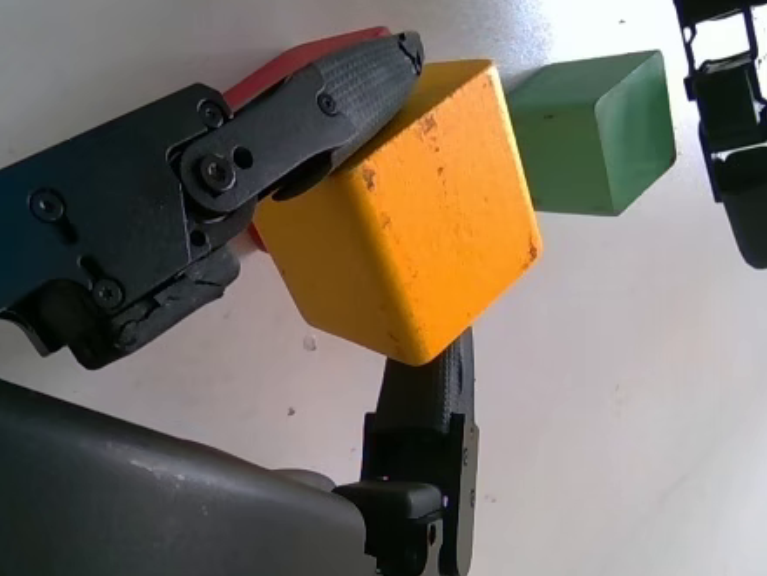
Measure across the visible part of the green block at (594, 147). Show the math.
Real span ≈ 6.0 cm
Edges: (583, 62), (604, 214)
Span in the image = √((604 - 583)² + (214 - 62)²) = 153 px
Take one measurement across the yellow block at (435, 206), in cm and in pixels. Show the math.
Real span ≈ 5.9 cm
Edges: (304, 317), (514, 141)
Span in the image = √((514 - 304)² + (317 - 141)²) = 274 px
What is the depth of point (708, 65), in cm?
24.2
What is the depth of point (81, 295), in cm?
8.2
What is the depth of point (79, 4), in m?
0.183
